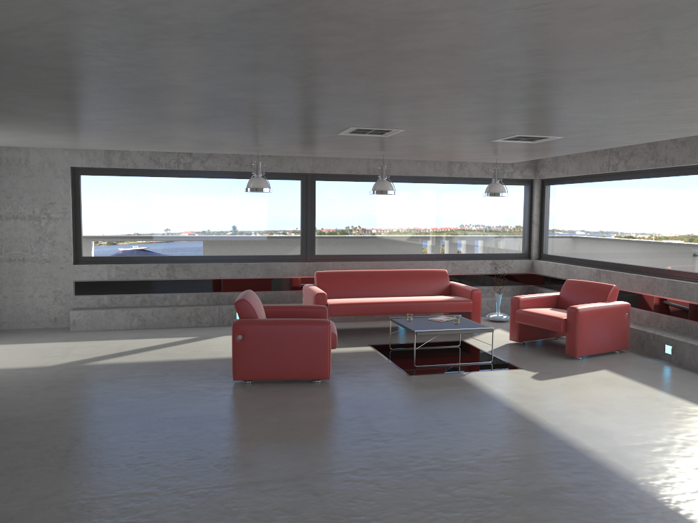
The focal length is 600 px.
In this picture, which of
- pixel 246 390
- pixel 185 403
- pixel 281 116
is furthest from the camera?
pixel 246 390

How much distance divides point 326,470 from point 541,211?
819 cm

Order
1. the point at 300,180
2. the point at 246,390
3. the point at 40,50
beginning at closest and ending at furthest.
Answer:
the point at 40,50 < the point at 246,390 < the point at 300,180

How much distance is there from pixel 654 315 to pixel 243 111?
20.8 feet

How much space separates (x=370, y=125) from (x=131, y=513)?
384 cm

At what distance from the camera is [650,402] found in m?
5.89

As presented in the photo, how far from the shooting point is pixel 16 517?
3.55 metres

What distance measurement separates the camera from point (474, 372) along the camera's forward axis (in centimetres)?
693

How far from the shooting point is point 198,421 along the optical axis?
5220 mm

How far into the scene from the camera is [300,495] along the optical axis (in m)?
3.87

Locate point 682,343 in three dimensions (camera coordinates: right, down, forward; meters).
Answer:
(4.03, 0.99, 7.31)

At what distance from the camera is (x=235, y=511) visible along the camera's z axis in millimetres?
3663

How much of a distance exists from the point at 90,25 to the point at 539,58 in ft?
7.31

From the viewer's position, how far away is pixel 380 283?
9628 mm

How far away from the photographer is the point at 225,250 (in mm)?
9974

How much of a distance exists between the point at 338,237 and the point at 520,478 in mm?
6697

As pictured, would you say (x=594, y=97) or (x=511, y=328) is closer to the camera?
(x=594, y=97)

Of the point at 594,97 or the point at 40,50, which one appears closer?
the point at 40,50

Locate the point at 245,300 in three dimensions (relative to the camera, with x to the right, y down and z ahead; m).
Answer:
(-1.10, 0.42, 6.46)

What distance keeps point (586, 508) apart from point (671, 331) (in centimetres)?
506

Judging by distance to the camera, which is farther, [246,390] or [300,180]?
[300,180]

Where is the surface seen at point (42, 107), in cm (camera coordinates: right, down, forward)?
(-249, -126, 492)

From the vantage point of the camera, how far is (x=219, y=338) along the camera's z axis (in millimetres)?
8651
